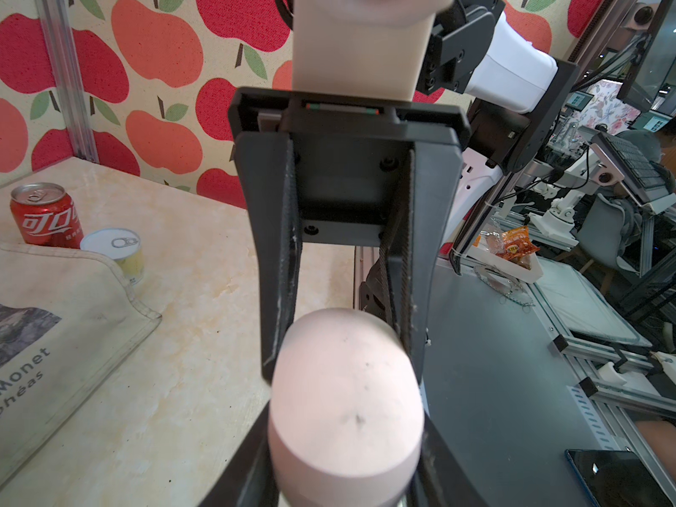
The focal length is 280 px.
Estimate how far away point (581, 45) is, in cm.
54.3
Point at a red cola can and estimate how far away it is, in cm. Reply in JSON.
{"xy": [44, 215], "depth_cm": 39.4}
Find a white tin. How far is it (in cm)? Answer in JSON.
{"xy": [116, 249], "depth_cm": 43.5}
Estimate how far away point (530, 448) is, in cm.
46.1
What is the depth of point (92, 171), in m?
0.660
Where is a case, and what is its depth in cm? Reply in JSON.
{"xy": [346, 396], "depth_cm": 6.7}
